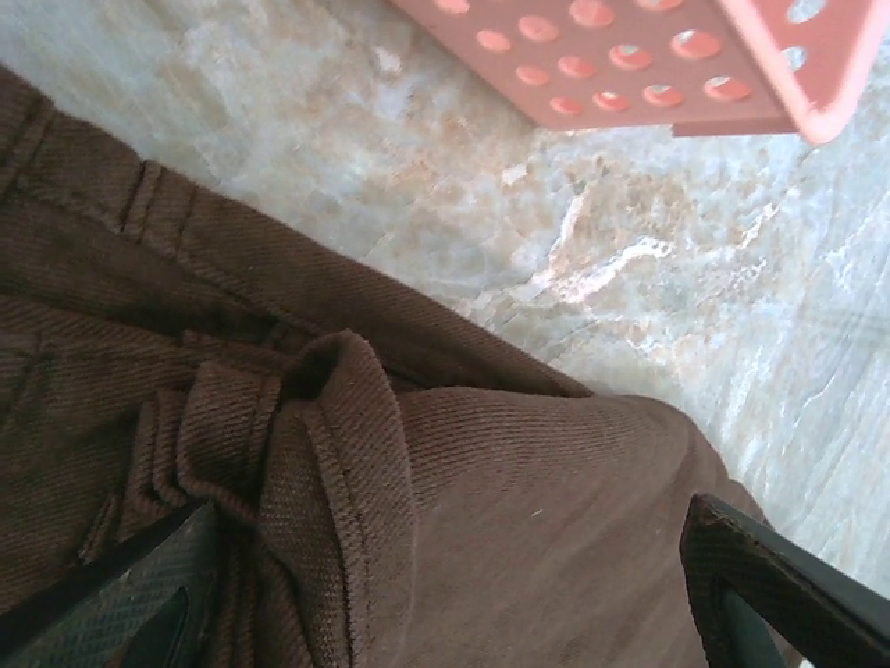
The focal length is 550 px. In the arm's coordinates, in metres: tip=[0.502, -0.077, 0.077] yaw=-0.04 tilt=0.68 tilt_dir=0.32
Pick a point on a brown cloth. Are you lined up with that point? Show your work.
Brown cloth: at (371, 511)
Going straight down, the gripper lands at: (298, 412)
Gap right in the image ≈ -0.014 m, after correcting for the viewing angle (in raw pixels, the point is right of the landing spot)
Gap up in the image ≈ 0.007 m, after correcting for the viewing angle (in raw pixels, the point is below the landing spot)
Image right, in the arm's axes = (cos(yaw), sin(yaw)) = (cos(-0.04), sin(-0.04)) = (0.999, -0.040)
Image up, in the arm's axes = (-sin(yaw), cos(yaw)) = (0.040, 0.999)
Move = gap right × image right + gap up × image up = -0.014 × (0.999, -0.040) + 0.007 × (0.040, 0.999) = (-0.014, 0.008) m
Target = tip + move = (0.502, -0.077) + (-0.014, 0.008) = (0.488, -0.069) m
Length of the move = √((-0.014)² + 0.008²) = 0.016 m
Lined up (within 0.02 m)? 0.016 < 0.02, so yes
